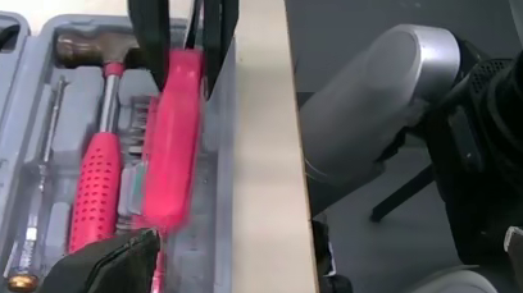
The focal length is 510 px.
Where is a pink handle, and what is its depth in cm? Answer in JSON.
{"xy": [100, 181], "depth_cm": 25.6}
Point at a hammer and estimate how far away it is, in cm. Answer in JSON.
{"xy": [105, 50], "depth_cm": 30.5}
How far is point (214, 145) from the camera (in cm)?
28.1
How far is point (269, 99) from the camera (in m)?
0.319
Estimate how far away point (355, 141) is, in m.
0.463
